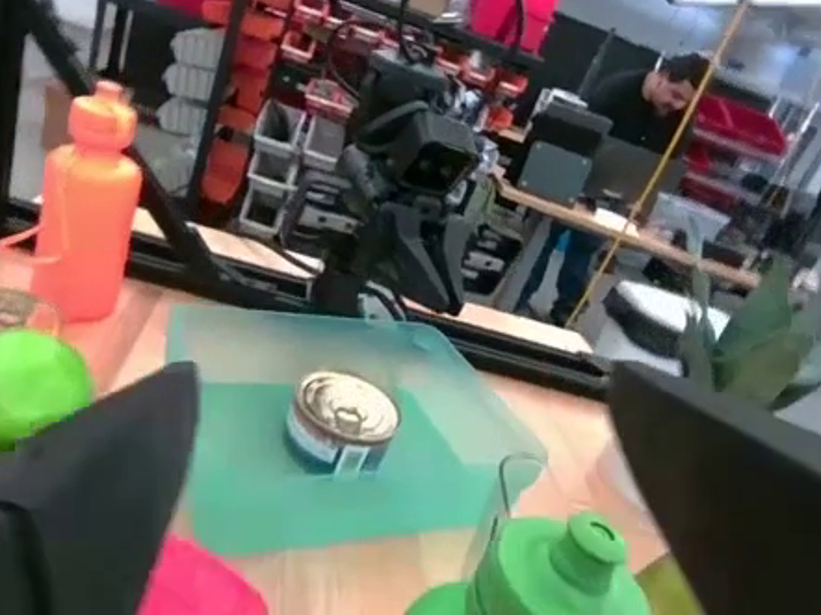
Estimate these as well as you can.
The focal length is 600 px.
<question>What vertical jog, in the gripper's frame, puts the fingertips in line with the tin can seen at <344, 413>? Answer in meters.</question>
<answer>It's 0.189m down in the gripper's frame.</answer>
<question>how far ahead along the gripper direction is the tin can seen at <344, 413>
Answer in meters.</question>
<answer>The tin can seen at <344, 413>: 0.283m.</answer>
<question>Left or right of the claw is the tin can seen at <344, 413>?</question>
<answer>Left, judging by the image.</answer>
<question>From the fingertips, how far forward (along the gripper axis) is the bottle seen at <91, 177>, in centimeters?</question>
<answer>Approximately 35.6cm.</answer>
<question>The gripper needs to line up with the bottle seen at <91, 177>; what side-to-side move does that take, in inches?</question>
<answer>Estimate: 8.0in left.</answer>
